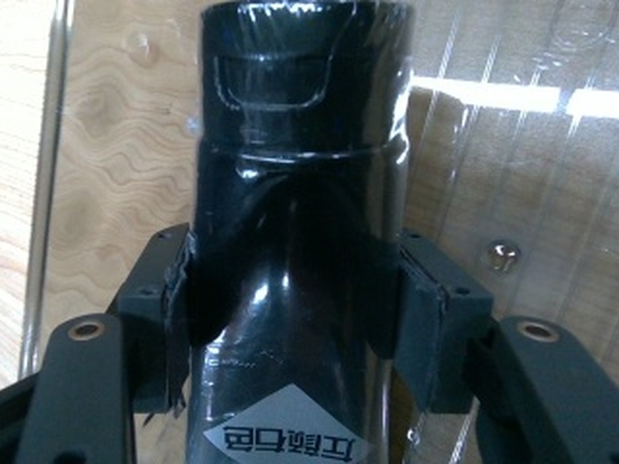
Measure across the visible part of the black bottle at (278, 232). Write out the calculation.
True size ≈ 4.0 cm
Endpoints: (192, 228), (397, 238)
Size in pixels = √((397 − 192)² + (238 − 228)²) = 205 px
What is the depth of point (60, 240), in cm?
20.1
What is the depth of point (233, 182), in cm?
7.3
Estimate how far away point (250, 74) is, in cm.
6.8
